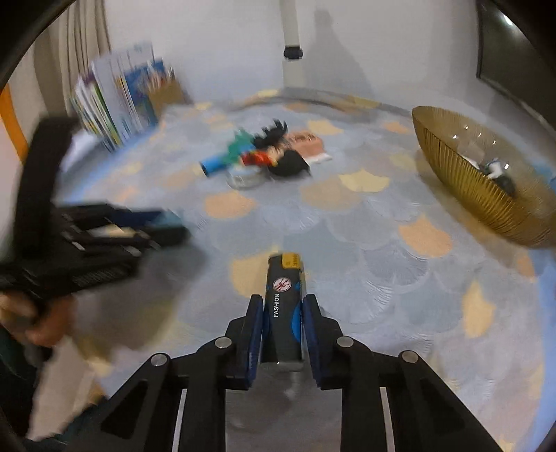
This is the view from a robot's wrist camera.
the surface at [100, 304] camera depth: 14 centimeters.
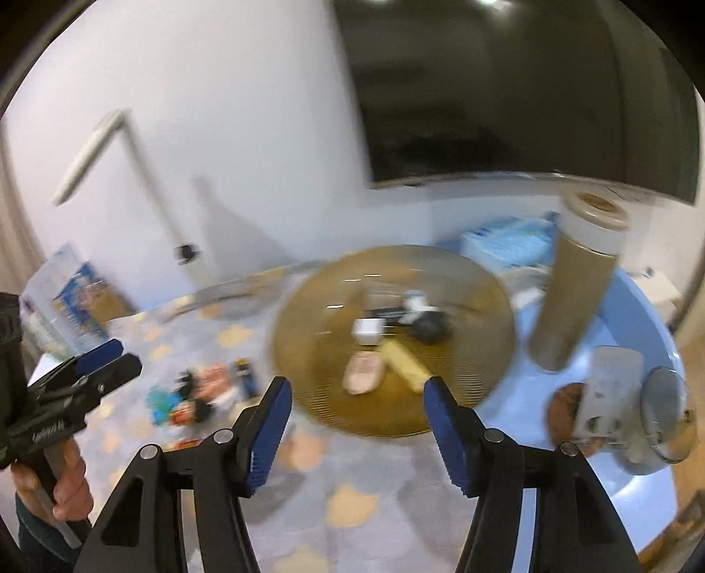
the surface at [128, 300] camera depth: 56 centimeters.
